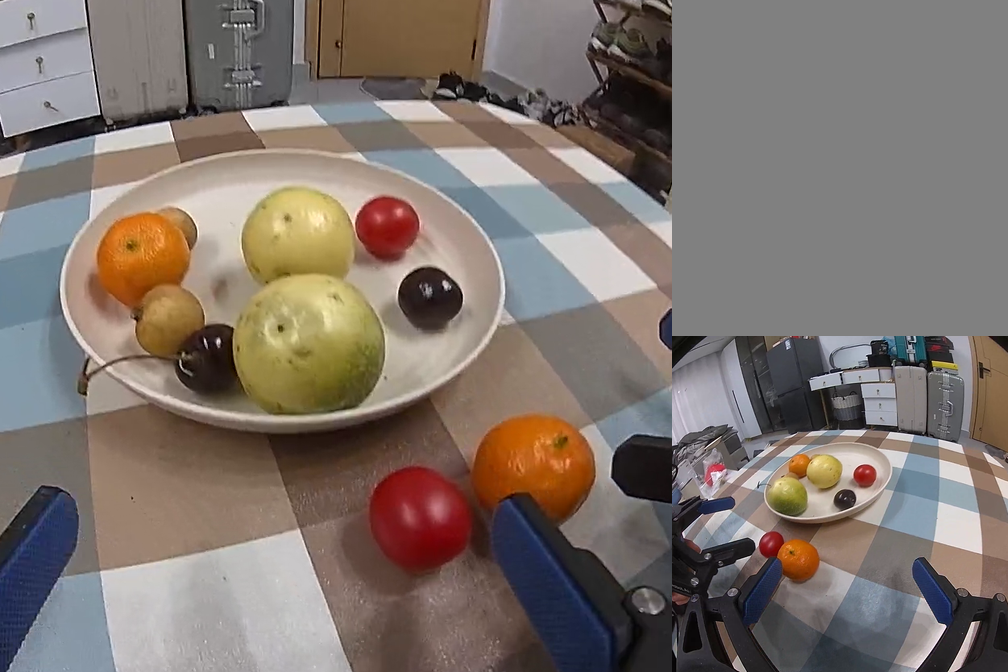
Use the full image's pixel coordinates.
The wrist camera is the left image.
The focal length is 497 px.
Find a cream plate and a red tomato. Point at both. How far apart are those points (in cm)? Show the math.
Cream plate: at (473, 245), depth ≈ 26.1 cm
Red tomato: at (387, 227), depth ≈ 26.6 cm
Offset across the image ≈ 5.0 cm
Depth offset = 26.6 - 26.1 = 0.5 cm
Distance = sqrt(offset across the image^2 + depth offset^2) = sqrt(5.0^2 + 0.5^2) = 5.0 cm
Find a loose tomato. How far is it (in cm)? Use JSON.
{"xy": [418, 517], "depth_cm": 14.7}
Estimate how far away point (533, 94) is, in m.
1.928
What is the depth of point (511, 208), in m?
0.346
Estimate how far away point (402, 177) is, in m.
0.302
